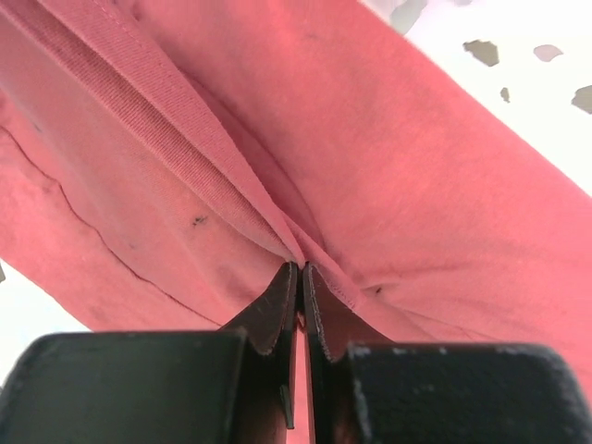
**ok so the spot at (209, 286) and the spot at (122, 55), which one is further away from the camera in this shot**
the spot at (209, 286)

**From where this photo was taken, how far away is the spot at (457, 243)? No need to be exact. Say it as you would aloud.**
eight inches

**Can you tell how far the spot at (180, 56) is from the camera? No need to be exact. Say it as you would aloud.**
eight inches

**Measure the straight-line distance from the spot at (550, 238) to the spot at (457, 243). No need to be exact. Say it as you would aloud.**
two inches

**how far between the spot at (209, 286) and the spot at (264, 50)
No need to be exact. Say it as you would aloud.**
five inches

